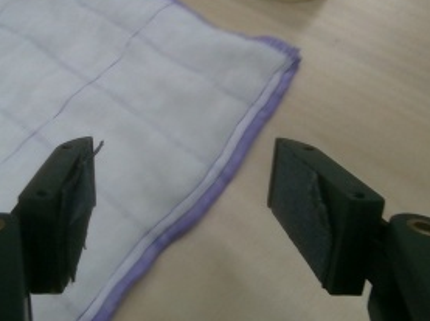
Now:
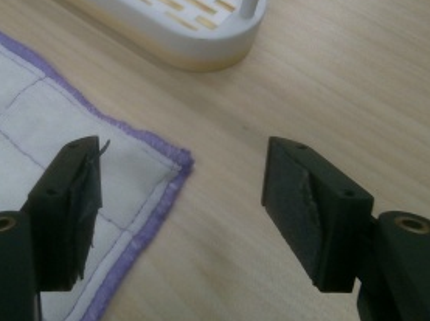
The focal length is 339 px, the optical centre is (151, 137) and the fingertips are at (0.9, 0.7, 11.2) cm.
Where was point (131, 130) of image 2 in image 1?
[248, 38]
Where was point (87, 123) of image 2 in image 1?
[211, 33]
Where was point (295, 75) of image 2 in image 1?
[376, 3]
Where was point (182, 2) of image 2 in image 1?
out of view
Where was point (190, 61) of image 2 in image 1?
out of view
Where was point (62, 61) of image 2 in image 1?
out of view
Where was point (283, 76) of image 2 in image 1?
[365, 4]
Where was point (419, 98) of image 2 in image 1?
out of view
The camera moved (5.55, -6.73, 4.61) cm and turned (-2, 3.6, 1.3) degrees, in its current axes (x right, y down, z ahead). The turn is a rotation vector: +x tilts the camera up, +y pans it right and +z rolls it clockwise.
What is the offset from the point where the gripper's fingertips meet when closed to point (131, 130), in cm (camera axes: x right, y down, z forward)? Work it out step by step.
Same point in image 1: (248, 38)
Lens distortion: small
Without the rotation = (248, 38) rotated by (2, -3.6, -1.3) degrees = (224, 25)
Disparity in y = 25 - 130 = -105 px
Pixels from centre = 25 - 137 = -112 px
Depth = (focal length × move down - pixels from centre × move ahead) / disparity = (339 × (-6.73) - (-112) × 4.61) / (-105) = (-2281.47 - (-516.32)) / (-105) = -1765.15 / (-105) = 16.8 cm
Right of the camera = (x - centre x) × depth / focal length = (131 - 151) × 16.8 / 339 = -1.0 cm
Down from the camera = (y - centre y) × depth / focal length = (130 - 137) × 16.8 / 339 = -0.3 cm
From the fingertips = (right, down, depth) - fingertips = (-1.0, -0.3, 16.8) - (0.9, 0.7, 11.2) = (-1.9, -1.0, 5.6) cm
Is that point where the fingertips would close? no
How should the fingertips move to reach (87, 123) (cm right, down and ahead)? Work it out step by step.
Same point in image 1: (211, 33)
Lens distortion: small
Without the rotation = (211, 33) rotated by (2, -3.6, -1.3) degrees = (187, 20)
Disparity in y = 20 - 123 = -103 px
Pixels from centre = 20 - 137 = -117 px
Depth = (focal length × move down - pixels from centre × move ahead) / disparity = (339 × (-6.73) - (-117) × 4.61) / (-103) = (-2281.47 - (-539.37)) / (-103) = -1742.1 / (-103) = 16.9 cm
Right of the camera = (x - centre x) × depth / focal length = (87 - 151) × 16.9 / 339 = -3.2 cm
Down from the camera = (y - centre y) × depth / focal length = (123 - 137) × 16.9 / 339 = -0.7 cm
From the fingertips = (right, down, depth) - fingertips = (-3.2, -0.7, 16.9) - (0.9, 0.7, 11.2) = (-4.1, -1.4, 5.7) cm
Is that point where the fingertips would close? no
